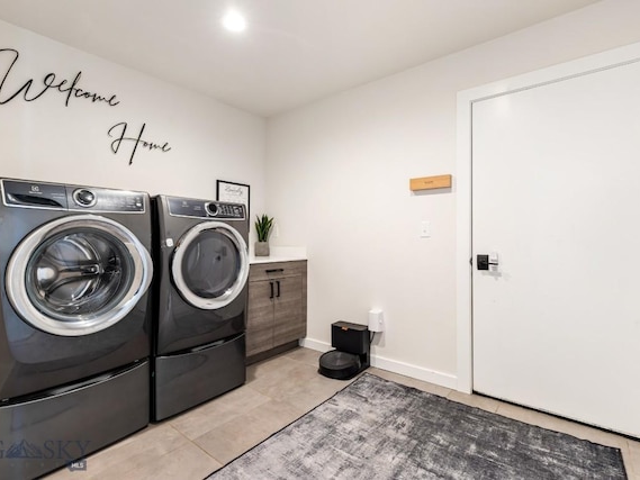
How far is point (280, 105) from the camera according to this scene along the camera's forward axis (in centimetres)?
326

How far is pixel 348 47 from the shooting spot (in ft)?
7.44

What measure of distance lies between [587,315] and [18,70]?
3760mm

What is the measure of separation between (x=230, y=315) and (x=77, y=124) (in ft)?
5.65

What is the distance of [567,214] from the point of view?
6.43ft

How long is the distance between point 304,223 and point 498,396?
2.12 metres

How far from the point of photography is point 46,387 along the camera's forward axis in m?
1.43

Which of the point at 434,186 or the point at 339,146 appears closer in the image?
the point at 434,186

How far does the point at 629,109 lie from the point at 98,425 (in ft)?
10.6

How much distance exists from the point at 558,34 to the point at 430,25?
762 mm

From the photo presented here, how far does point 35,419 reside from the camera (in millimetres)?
1397

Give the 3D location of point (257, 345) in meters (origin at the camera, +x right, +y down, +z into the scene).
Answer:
(-0.53, 0.89, 2.71)

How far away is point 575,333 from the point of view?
1941mm

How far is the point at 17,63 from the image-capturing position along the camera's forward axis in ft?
6.53

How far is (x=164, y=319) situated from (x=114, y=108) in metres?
1.71

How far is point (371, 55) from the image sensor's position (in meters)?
2.37

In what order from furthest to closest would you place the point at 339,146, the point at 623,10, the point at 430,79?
the point at 339,146
the point at 430,79
the point at 623,10

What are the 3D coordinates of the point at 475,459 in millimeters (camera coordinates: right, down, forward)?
(755, 1069, 1593)

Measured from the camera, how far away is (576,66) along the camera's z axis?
1918 mm

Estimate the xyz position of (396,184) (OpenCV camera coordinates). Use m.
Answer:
(0.62, -0.45, 2.64)

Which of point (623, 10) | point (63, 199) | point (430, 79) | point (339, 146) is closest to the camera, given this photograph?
point (63, 199)

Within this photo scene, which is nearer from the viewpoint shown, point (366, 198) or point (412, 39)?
point (412, 39)

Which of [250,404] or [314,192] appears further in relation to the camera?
[314,192]
